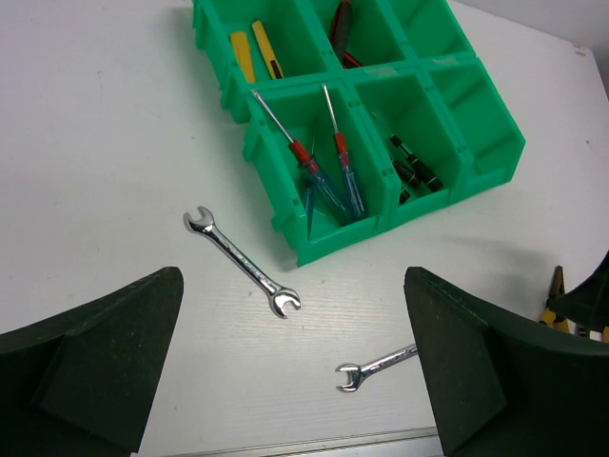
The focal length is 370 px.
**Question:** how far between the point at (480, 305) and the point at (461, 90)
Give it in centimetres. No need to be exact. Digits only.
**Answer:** 54

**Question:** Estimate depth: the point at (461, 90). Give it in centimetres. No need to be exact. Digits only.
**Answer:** 55

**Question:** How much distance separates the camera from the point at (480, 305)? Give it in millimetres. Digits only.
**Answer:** 100

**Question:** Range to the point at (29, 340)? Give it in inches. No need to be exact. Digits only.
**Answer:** 3

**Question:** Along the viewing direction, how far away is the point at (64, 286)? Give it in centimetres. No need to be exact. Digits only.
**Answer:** 34

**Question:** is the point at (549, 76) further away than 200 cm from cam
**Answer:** no

